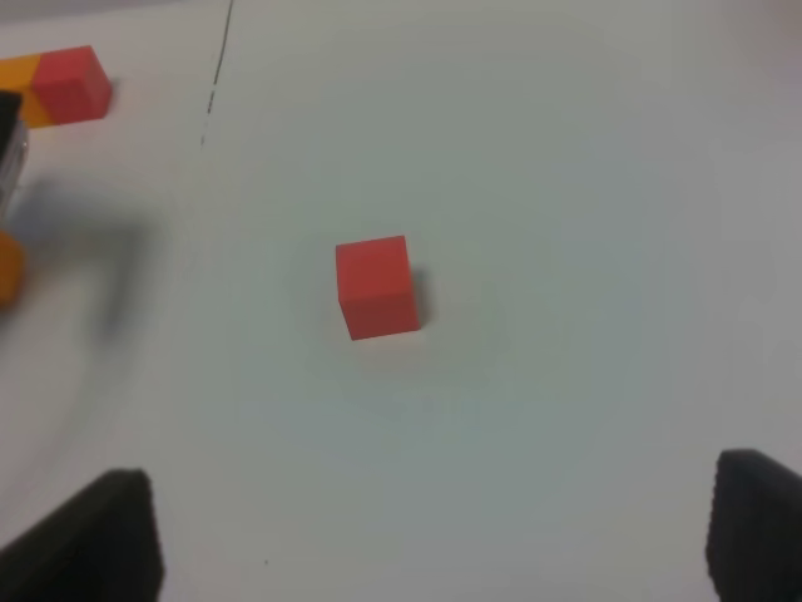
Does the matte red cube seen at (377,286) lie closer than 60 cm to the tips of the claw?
yes
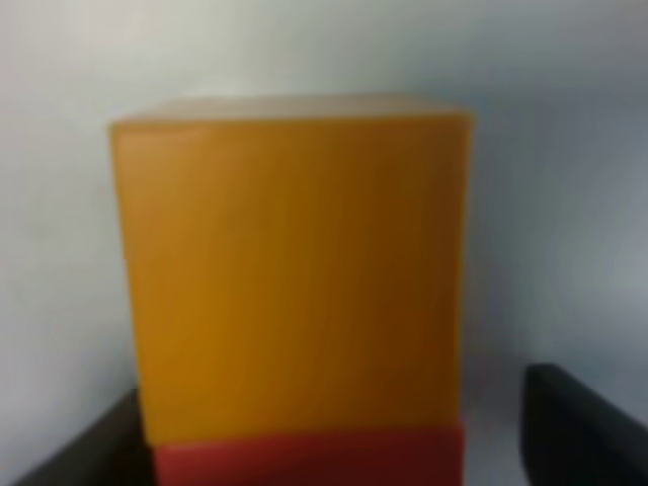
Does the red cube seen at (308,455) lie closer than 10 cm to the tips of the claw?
yes
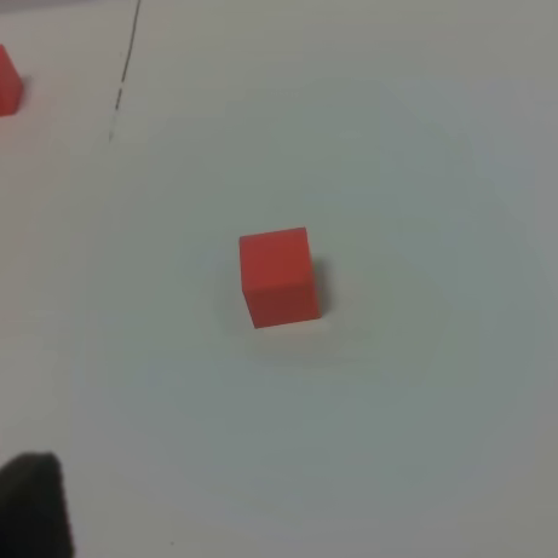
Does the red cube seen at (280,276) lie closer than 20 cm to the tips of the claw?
no
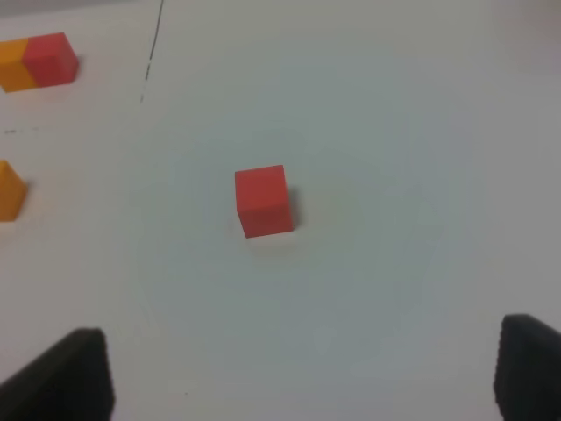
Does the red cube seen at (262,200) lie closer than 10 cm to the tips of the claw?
no
